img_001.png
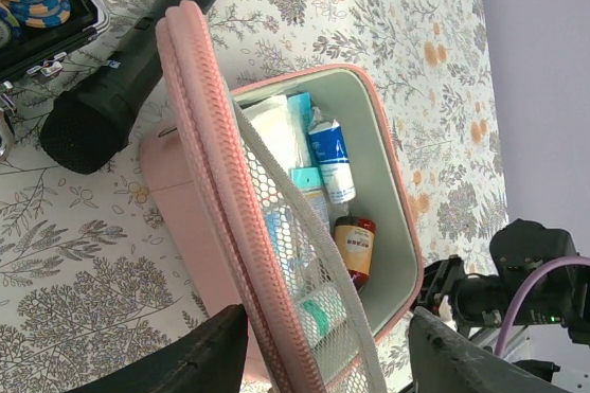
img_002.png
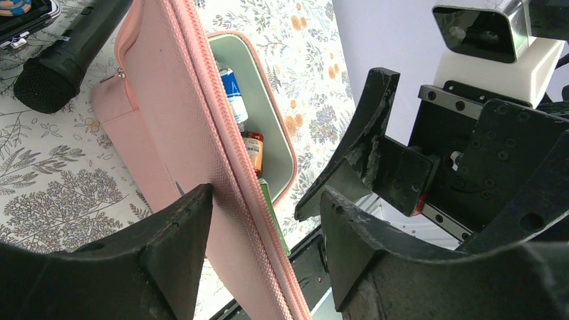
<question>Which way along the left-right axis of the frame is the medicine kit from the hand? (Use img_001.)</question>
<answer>Left</answer>
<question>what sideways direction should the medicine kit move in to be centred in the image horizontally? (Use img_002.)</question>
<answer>Right</answer>
